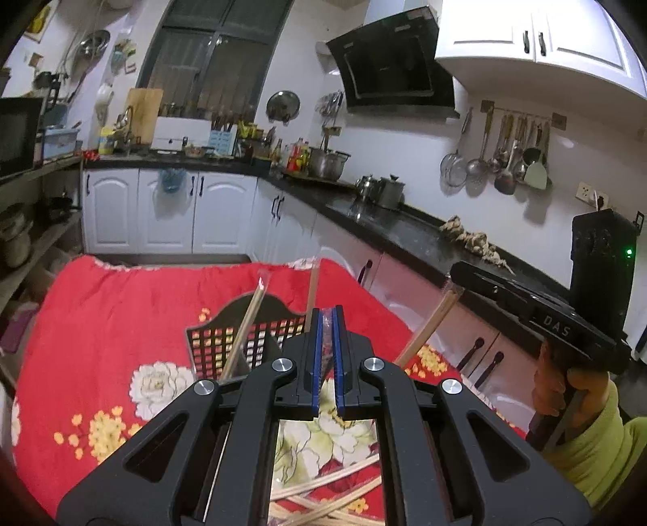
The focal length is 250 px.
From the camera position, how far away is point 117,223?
1.213 metres

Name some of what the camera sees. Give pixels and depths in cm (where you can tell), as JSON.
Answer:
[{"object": "clear-wrapped chopstick", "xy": [312, 283]}, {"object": "red floral cloth", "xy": [121, 307], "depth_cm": 36.0}, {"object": "black basket", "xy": [246, 331], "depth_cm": 27.2}]

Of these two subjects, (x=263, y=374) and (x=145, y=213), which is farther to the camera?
(x=145, y=213)

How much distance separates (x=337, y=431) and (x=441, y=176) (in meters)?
1.165

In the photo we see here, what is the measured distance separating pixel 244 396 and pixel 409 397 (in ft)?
0.159

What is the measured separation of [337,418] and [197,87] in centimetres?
239.6

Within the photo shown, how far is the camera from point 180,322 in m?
0.391

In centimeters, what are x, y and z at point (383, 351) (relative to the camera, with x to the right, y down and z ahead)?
(12.1, 18.7, 46.3)

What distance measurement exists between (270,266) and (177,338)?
14.13 inches

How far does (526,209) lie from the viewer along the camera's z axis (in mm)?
740

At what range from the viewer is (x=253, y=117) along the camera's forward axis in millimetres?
1878

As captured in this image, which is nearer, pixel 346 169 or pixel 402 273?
pixel 402 273

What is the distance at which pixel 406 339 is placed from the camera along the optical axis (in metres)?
0.513

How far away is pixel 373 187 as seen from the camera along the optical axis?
126.5 centimetres

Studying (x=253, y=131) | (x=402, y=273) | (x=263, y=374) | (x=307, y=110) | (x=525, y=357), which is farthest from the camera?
(x=307, y=110)

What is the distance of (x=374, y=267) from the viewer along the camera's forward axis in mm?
724

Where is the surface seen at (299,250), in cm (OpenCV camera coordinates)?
(-10.8, -3.2, 112.6)

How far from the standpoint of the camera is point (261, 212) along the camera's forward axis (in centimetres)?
155.0
